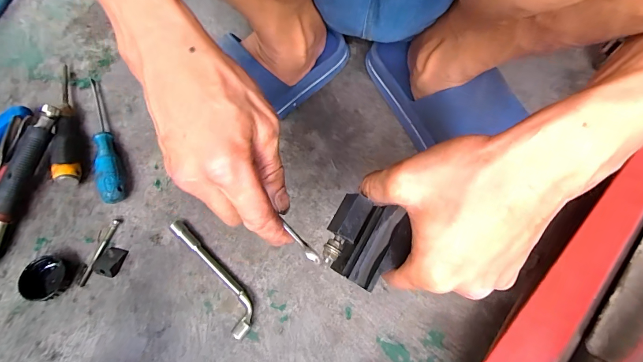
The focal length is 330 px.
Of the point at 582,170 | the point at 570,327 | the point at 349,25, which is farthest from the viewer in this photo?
the point at 349,25

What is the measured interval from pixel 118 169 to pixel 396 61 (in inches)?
14.85

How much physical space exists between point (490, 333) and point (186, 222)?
0.34 meters

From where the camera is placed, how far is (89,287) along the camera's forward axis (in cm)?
35.1

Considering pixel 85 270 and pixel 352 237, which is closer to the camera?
pixel 352 237

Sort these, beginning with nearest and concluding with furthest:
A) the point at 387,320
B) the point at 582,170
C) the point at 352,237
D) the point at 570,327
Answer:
1. the point at 582,170
2. the point at 352,237
3. the point at 570,327
4. the point at 387,320

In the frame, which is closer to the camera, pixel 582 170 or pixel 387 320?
pixel 582 170

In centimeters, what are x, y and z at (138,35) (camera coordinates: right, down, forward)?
(-10.9, -8.6, 19.6)

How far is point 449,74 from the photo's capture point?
332mm

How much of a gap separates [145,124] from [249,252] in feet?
0.76

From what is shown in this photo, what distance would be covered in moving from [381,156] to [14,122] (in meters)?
0.46

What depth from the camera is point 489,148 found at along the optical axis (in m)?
0.18

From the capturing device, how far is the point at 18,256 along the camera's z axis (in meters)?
0.36

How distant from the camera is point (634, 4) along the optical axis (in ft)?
0.51

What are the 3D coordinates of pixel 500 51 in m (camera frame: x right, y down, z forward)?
(0.143, -0.103, 0.262)

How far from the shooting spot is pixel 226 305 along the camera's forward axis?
0.34m

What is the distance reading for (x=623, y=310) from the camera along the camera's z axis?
0.878 feet

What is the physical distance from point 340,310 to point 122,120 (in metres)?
0.37

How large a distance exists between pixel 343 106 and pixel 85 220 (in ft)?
1.13

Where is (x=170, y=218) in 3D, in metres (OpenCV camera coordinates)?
(-0.177, 0.044, 0.384)

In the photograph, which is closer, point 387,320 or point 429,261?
point 429,261

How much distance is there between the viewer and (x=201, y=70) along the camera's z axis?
193 mm

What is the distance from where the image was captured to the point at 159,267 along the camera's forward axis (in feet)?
1.19
